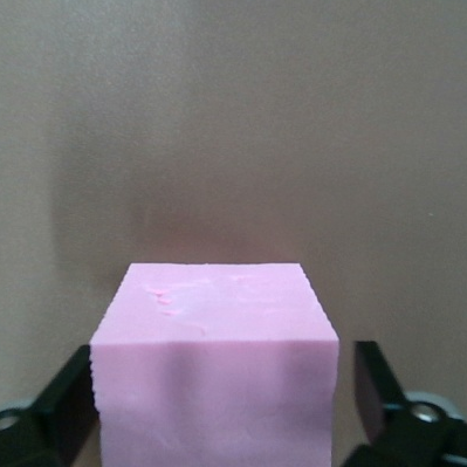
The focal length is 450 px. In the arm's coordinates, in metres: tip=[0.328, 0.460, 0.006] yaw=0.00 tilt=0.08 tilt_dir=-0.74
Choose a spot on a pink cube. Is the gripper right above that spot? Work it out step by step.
Pink cube: at (215, 373)
Spot straight below the gripper: (229, 352)
Offset right in the picture ≈ -0.003 m
Offset up in the picture ≈ 0.021 m (measured parallel to the ground, though from here the point appears below the landing spot)
Picture right, in the arm's axes = (cos(yaw), sin(yaw)) = (cos(0.00), sin(0.00)) = (1.000, 0.000)
Picture up, in the arm's axes = (-sin(yaw), cos(yaw)) = (0.000, 1.000)
Move = offset right · picture right + offset up · picture up = -0.003 · (1.000, 0.000) + 0.021 · (0.000, 1.000) = (-0.003, 0.021) m
New position = tip + move = (0.328, 0.460) + (-0.003, 0.021) = (0.325, 0.481) m
Length of the move = √((-0.003)² + 0.021²) = 0.021 m
Lined up (within 0.02 m)? 0.021 ≥ 0.02, so no
